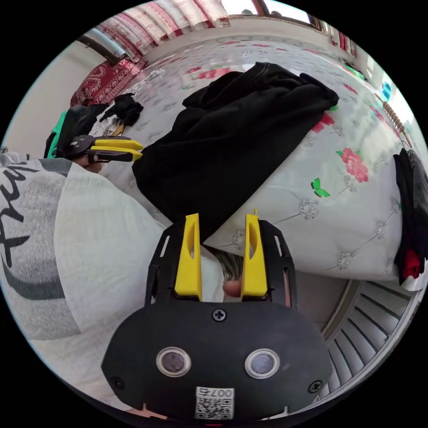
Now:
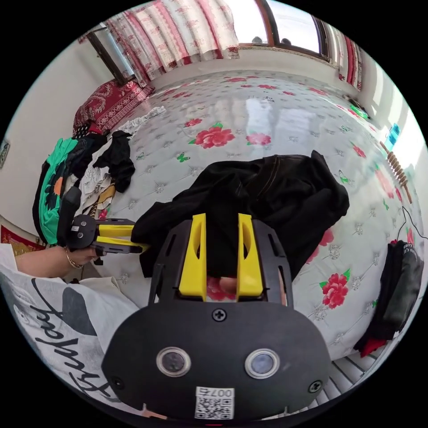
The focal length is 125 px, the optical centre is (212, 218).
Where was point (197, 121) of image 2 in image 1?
[198, 69]
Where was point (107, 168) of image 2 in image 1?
[114, 115]
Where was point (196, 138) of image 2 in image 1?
[199, 76]
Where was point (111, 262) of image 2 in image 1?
[118, 179]
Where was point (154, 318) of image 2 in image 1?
on the gripper
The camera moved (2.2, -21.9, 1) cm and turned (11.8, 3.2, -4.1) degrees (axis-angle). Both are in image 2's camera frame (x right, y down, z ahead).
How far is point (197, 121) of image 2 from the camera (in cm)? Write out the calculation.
Same point in image 1: (198, 69)
Lens distortion: too large to triangulate
Depth ≈ 47.2 cm
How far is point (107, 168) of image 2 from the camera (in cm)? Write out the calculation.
Same point in image 1: (114, 115)
Lens distortion: too large to triangulate
Depth ≈ 42.1 cm
